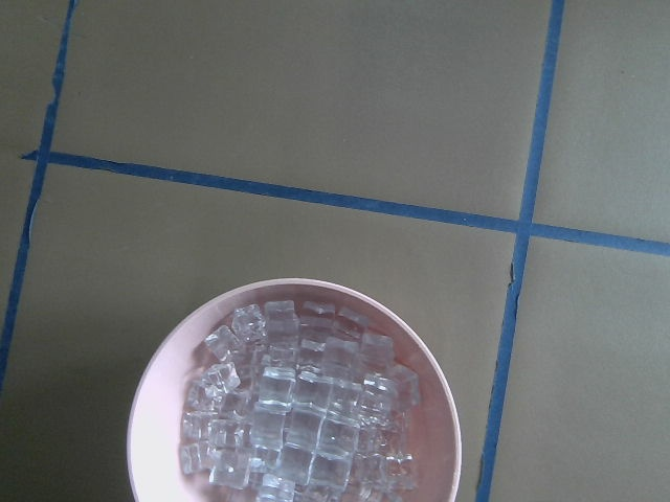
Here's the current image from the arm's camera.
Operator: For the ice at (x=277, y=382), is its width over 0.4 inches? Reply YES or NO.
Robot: YES
